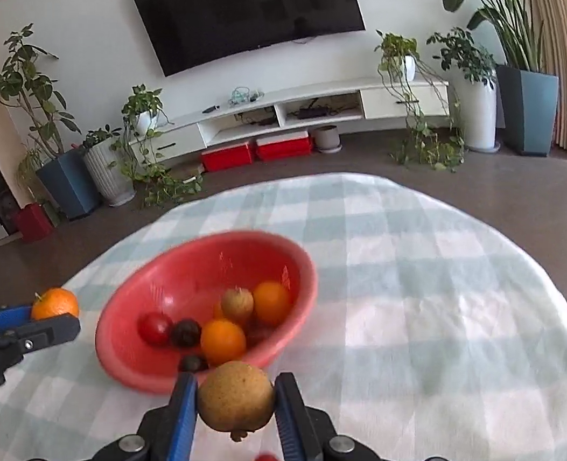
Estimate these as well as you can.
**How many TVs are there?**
There is one TV.

**depth from camera for the point at (x=210, y=149)**
2183 mm.

**Work out which of the round brown fruit at (x=236, y=404) and the point at (x=403, y=373) is closer to the camera.**
The round brown fruit at (x=236, y=404).

**Compute the depth of the point at (x=293, y=325) in camera coordinates.**
209 mm.

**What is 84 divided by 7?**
12

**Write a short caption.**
A robot gripper works at a checkered table in a living room with plants and a TV.

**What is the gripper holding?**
A round brownish fruit

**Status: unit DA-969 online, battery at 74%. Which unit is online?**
DA-969

